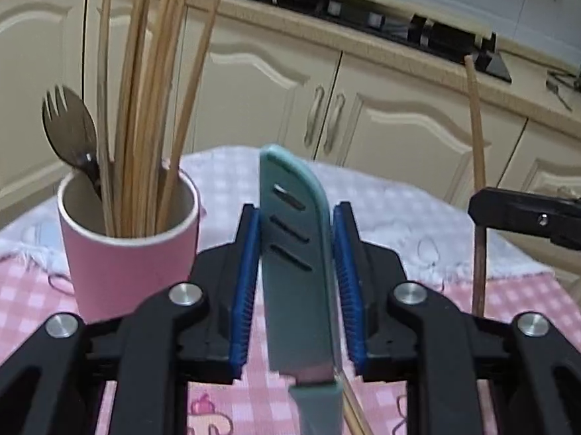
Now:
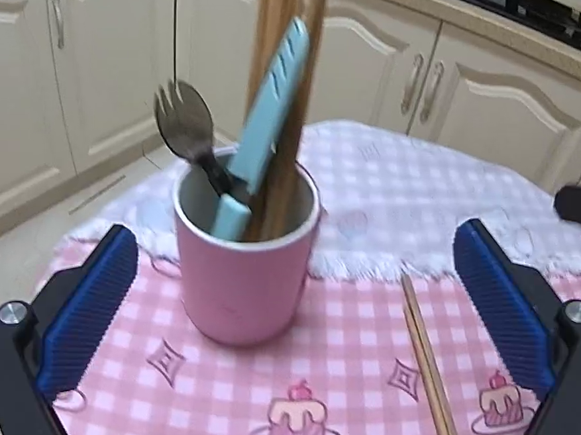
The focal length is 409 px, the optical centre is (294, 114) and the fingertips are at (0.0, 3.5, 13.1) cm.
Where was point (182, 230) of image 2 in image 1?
[67, 231]
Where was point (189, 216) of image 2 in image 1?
[71, 215]
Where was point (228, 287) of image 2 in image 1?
[113, 288]
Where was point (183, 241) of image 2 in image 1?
[69, 243]
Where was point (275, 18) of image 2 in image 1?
[134, 34]
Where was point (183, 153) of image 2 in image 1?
[71, 161]
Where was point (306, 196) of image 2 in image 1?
[187, 196]
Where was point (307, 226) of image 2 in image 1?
[187, 223]
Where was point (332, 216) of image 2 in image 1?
[226, 231]
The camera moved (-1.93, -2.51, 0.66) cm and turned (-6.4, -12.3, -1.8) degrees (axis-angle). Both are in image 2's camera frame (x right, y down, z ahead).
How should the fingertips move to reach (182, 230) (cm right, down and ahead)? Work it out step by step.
Same point in image 1: (67, 231)
Lens distortion: too large to triangulate
Depth by eye ≈ 19.6 cm
Right of the camera ≈ -5.7 cm
Down from the camera ≈ 5.9 cm
From the fingertips = (right, down, depth) - fingertips = (-5.7, 5.9, 19.6) - (0.0, 3.5, 13.1) = (-5.7, 2.4, 6.5) cm
Would closing now pinch that exact spot? no
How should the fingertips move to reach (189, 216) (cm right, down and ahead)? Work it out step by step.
Same point in image 1: (71, 215)
Lens distortion: too large to triangulate
Depth by eye ≈ 21.7 cm
Right of the camera ≈ -5.8 cm
Down from the camera ≈ 5.6 cm
From the fingertips = (right, down, depth) - fingertips = (-5.8, 5.6, 21.7) - (0.0, 3.5, 13.1) = (-5.8, 2.1, 8.6) cm
Would closing now pinch that exact spot? no
